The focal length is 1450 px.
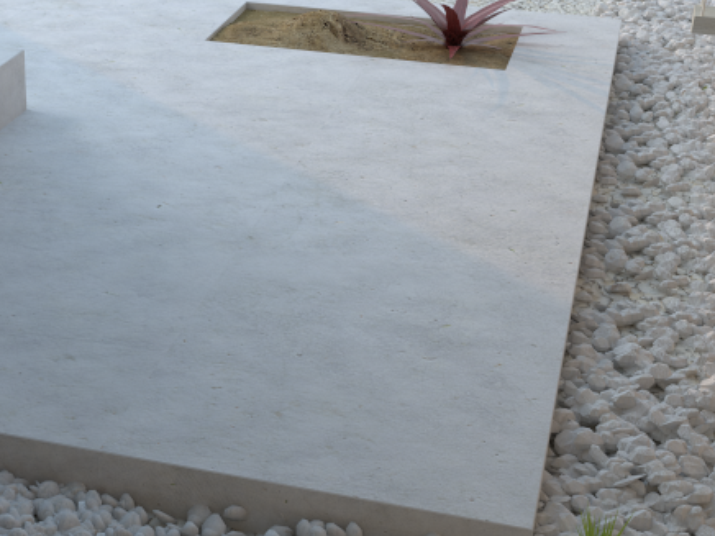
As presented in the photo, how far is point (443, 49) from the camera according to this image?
5105mm

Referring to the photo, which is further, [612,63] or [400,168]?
[612,63]

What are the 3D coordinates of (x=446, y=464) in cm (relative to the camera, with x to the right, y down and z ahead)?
(16, 35, 262)

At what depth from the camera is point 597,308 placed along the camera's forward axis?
347 cm

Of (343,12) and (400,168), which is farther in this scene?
(343,12)

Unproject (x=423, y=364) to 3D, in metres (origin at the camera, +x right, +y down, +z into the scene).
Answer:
(0.13, 0.20, 2.96)

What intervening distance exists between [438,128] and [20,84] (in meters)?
1.22

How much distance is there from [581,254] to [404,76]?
4.20ft

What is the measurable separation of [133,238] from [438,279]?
73cm

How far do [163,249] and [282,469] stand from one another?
974mm

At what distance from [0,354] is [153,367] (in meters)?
0.32

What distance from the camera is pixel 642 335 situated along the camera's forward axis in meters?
3.40

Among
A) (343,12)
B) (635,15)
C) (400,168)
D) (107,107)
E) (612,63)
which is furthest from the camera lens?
(635,15)

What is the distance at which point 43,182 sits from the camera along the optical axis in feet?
12.2

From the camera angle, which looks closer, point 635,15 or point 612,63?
point 612,63

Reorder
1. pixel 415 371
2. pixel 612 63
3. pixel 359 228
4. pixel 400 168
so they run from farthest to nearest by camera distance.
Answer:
1. pixel 612 63
2. pixel 400 168
3. pixel 359 228
4. pixel 415 371

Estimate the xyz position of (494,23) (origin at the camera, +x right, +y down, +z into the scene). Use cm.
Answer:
(48, -87, 534)

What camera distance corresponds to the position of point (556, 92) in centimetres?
464

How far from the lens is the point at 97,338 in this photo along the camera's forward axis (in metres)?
2.97

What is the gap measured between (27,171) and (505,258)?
128cm

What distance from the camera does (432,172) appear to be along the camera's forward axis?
3.95m

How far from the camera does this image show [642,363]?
126 inches

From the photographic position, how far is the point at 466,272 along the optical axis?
338 centimetres
